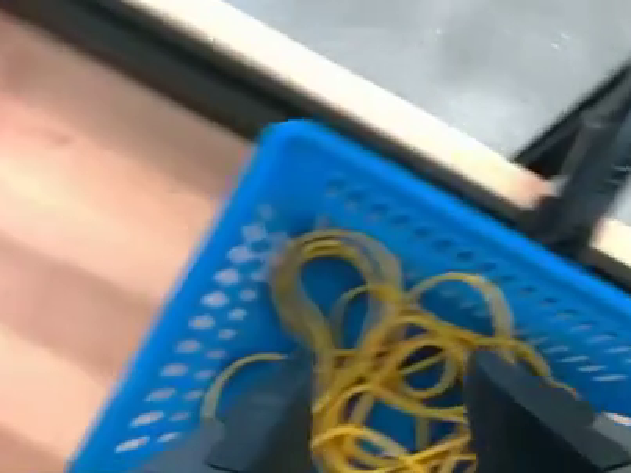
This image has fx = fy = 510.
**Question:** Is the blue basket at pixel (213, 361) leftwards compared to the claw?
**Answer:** yes

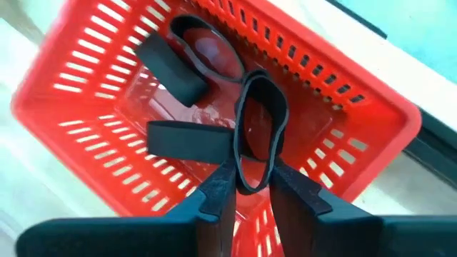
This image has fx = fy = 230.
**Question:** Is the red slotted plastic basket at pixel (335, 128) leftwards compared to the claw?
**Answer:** no

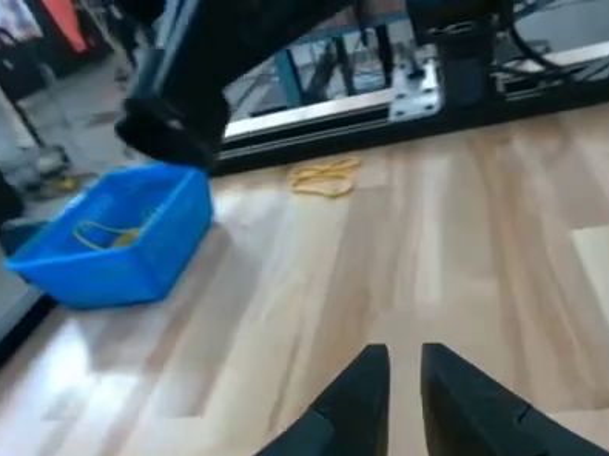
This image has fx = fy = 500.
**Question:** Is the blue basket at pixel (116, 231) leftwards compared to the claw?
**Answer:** yes

